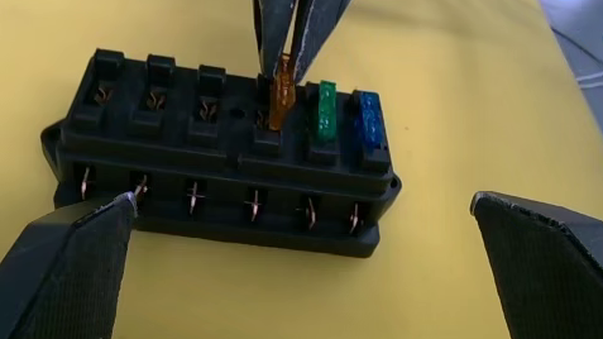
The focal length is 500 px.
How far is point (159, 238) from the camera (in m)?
0.15
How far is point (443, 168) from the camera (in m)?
0.18
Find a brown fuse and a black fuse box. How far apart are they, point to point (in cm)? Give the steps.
Brown fuse: pixel (281, 101), depth: about 13.7 cm
Black fuse box: pixel (180, 135), depth: about 13.4 cm
Offset across the image: about 2.9 cm
Depth offset = 13.7 - 13.4 = 0.3 cm
Total distance = sqrt(offset across the image^2 + depth offset^2) = sqrt(2.9^2 + 0.3^2) = 2.9 cm
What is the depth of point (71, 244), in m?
0.07
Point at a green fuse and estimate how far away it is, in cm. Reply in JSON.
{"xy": [326, 110], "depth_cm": 14.2}
